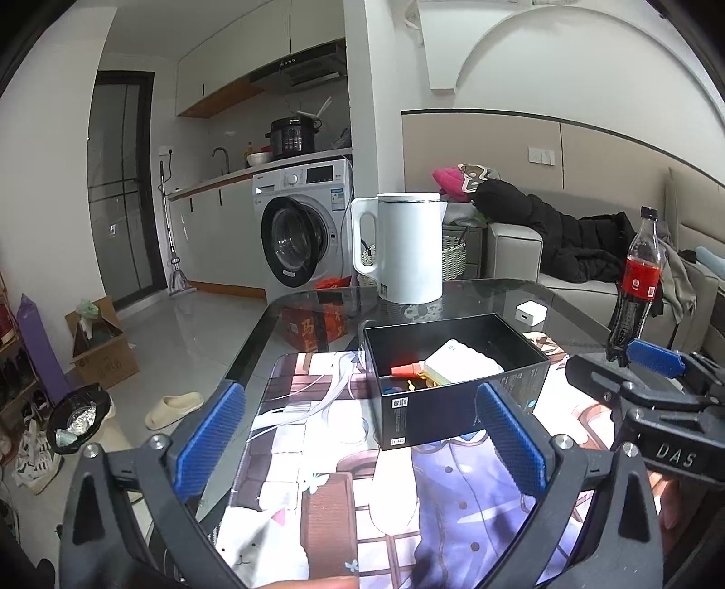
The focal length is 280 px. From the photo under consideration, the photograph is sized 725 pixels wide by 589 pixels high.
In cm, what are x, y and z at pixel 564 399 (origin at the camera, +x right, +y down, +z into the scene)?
(25.1, 12.2, 26.0)

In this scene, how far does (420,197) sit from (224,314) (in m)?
1.596

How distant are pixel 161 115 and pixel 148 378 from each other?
230.0cm

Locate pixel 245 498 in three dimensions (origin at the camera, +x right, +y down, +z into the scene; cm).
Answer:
(-10.1, 17.3, 18.3)

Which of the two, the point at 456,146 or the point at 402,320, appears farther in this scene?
the point at 456,146

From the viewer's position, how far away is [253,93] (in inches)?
70.06

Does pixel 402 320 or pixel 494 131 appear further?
pixel 494 131

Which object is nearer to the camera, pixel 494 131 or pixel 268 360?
pixel 268 360

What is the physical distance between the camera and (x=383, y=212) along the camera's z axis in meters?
0.538

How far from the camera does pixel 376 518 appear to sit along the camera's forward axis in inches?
6.75

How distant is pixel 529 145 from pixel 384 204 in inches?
57.80

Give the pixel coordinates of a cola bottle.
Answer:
[635,286]

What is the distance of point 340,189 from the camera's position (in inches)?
50.33

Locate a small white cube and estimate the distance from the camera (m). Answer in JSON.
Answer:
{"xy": [530, 314], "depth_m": 0.444}

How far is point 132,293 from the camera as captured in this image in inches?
70.83

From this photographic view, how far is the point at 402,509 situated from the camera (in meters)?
0.177

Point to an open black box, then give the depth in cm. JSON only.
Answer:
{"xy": [458, 385], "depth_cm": 22.1}

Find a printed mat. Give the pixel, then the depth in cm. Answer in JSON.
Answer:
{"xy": [345, 490], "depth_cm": 19.9}

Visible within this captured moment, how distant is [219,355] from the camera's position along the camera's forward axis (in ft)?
4.055

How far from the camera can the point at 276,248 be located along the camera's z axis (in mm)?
1500

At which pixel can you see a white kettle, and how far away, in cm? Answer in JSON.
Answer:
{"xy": [403, 247], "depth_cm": 53.9}

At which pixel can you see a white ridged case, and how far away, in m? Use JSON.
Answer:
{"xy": [462, 363], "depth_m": 0.285}

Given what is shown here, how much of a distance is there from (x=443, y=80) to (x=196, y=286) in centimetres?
253.1
